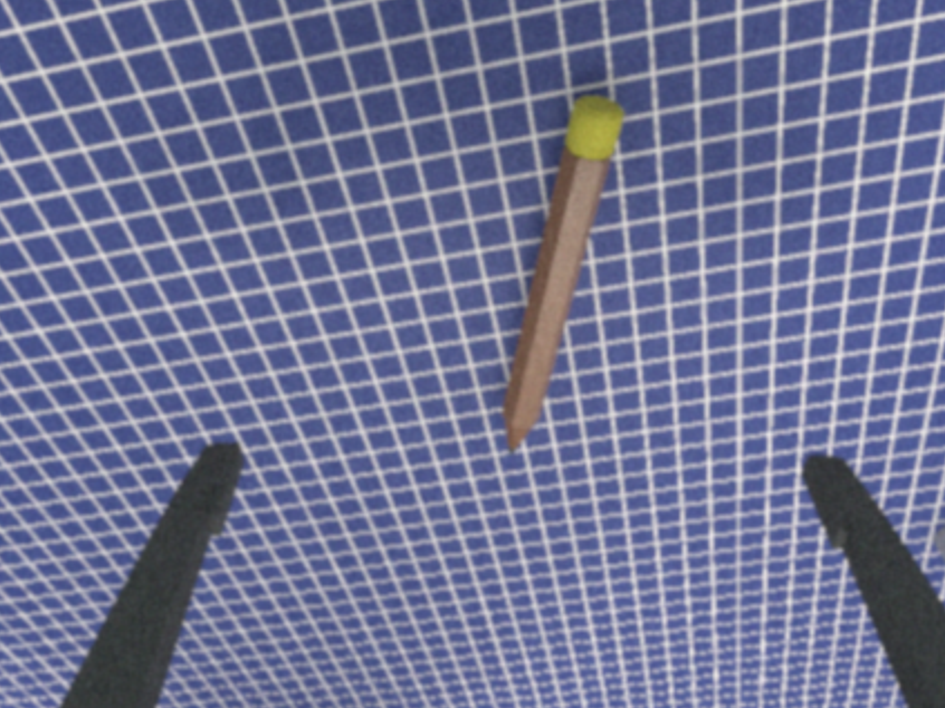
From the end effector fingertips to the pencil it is 4.6 cm.
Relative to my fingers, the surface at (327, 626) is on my left.
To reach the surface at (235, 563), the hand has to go left.
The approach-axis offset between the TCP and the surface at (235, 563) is 5.0 cm.
